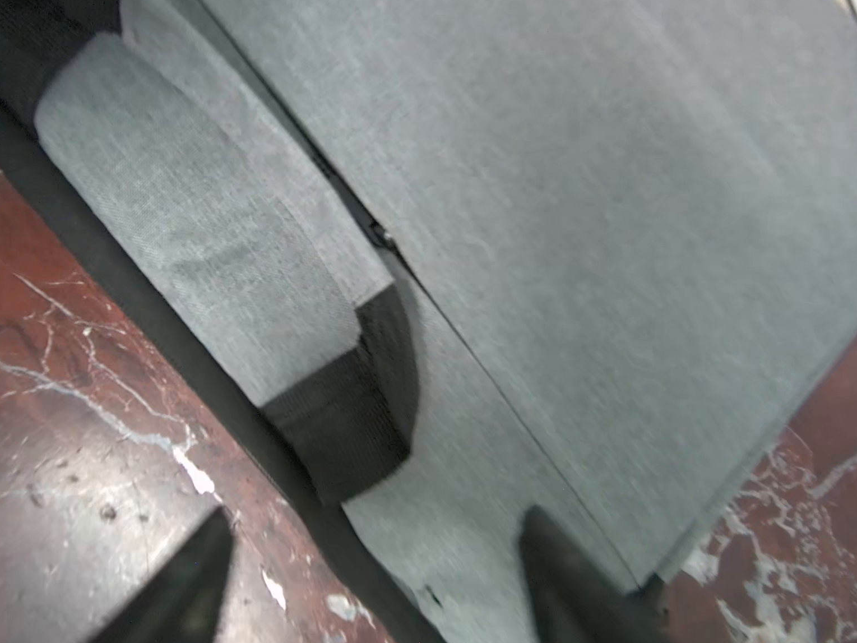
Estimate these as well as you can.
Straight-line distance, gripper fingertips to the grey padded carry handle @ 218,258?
8.8 cm

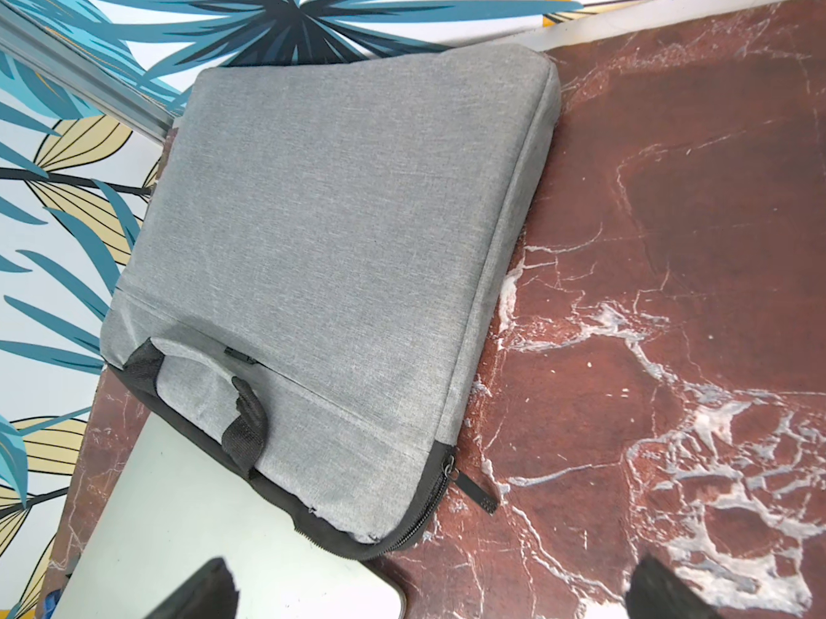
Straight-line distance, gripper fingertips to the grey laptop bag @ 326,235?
25.0 cm

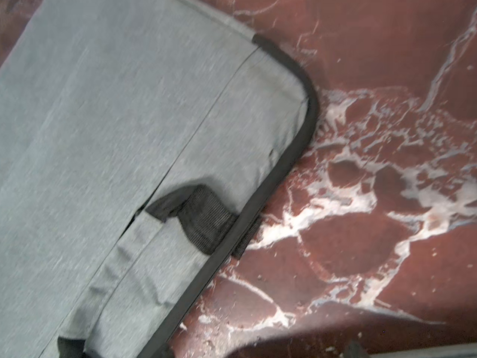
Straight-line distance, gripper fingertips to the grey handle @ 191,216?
13.4 cm

